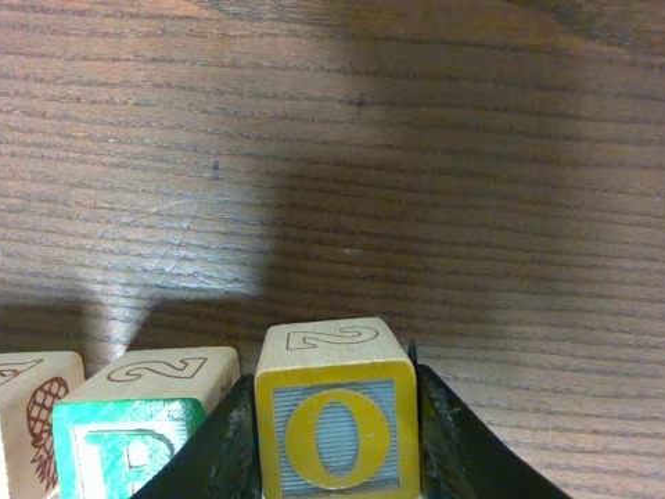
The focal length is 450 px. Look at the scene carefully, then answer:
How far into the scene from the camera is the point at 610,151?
0.11 m

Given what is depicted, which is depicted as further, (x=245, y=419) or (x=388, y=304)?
(x=388, y=304)

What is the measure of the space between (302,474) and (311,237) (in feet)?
0.17

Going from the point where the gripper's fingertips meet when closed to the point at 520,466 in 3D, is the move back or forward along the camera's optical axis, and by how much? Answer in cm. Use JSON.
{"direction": "back", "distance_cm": 3.5}

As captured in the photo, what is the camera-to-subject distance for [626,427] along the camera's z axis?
0.377 feet

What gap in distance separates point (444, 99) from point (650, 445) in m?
0.10

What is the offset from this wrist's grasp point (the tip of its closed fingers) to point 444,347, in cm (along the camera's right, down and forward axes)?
(3.0, -1.0, 1.8)

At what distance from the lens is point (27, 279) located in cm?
11.3

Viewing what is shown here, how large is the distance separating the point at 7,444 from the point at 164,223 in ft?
0.18

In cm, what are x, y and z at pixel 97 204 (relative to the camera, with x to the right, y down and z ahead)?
(-5.8, -1.1, 11.1)

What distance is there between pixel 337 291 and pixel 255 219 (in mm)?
27

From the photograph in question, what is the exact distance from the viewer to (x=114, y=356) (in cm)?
11.5

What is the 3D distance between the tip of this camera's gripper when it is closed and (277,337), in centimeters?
2.0

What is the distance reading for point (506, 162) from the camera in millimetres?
108

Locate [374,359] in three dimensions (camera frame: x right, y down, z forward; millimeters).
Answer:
(8, 21, 85)

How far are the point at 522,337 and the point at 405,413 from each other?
0.05 meters

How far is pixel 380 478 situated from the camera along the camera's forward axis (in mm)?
83

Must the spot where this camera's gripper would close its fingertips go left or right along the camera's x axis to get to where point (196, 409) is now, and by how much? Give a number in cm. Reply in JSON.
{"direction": "left", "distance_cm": 2.4}

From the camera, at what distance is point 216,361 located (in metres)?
0.10

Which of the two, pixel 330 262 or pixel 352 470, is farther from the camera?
pixel 330 262

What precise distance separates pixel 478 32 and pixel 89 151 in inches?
3.86

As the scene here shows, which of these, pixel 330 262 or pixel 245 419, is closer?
pixel 245 419

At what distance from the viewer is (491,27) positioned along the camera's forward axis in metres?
0.10

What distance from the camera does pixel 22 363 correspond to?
10.6 cm

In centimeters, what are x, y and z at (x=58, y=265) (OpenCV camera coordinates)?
(-6.9, 0.4, 11.2)
